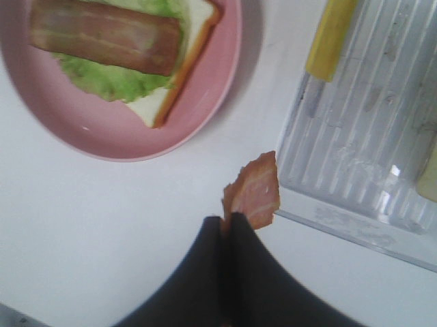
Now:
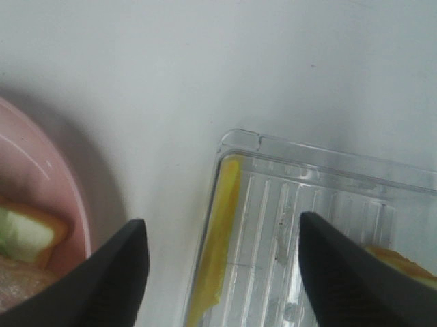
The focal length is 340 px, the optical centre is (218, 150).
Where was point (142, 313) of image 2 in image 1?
[267, 87]
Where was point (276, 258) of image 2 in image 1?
[385, 53]
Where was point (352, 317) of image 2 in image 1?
on the gripper
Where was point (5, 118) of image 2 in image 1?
out of view
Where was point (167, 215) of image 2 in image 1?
[295, 12]
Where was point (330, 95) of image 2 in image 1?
out of view
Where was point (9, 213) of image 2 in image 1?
out of view
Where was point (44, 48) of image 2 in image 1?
out of view
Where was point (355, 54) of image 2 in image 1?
out of view
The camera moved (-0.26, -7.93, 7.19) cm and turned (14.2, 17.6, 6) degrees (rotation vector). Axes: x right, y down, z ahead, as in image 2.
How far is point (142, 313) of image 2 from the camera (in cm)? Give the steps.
In image 1: (267, 87)
Lens distortion: small
With the camera's turn undone = (267, 87) rotated by (-14.2, -17.6, -6) degrees = (159, 173)
Parallax in y = 173 - 313 = -140 px
Pixels from centre = 173 - 150 = 23 px
Depth = (focal length * move down - pixels from centre * move ahead) / parallax = (340 * (-7.93) - 23 * 7.19) / (-140) = (-2696.2 - 165.37) / (-140) = -2861.57 / (-140) = 20.4 cm
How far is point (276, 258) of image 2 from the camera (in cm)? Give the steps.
In image 1: (385, 53)
Lens distortion: small
With the camera's turn undone = (385, 53) rotated by (-14.2, -17.6, -6) degrees = (260, 135)
Parallax in y = 135 - 258 = -123 px
Pixels from centre = 135 - 150 = -15 px
Depth = (focal length * move down - pixels from centre * move ahead) / parallax = (340 * (-7.93) - (-15) * 7.19) / (-123) = (-2696.2 - (-107.85)) / (-123) = -2588.35 / (-123) = 21.0 cm
